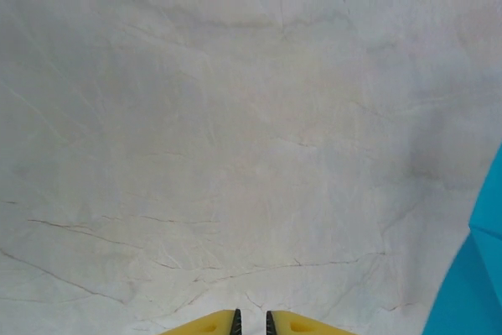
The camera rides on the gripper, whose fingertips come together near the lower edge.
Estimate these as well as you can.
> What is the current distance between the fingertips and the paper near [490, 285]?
Roughly 7.7 in.
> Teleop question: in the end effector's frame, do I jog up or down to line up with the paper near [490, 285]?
Down.
